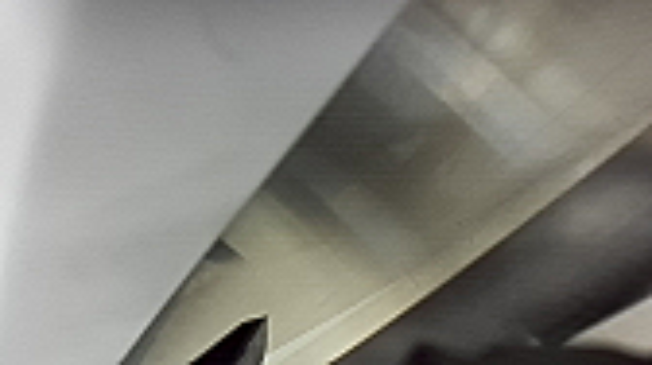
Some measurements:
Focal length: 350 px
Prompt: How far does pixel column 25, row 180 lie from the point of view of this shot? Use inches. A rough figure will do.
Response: Maybe 3 inches.

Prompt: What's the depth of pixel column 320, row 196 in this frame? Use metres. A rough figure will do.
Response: Roughly 0.16 metres.

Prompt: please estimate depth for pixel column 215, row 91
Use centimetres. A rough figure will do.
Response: Around 7 centimetres.

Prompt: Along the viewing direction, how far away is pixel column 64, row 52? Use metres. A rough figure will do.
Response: That's 0.06 metres.

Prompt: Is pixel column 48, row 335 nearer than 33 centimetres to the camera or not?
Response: Yes

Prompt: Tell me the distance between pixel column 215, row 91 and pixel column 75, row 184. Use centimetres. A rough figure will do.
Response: 4 centimetres or so.

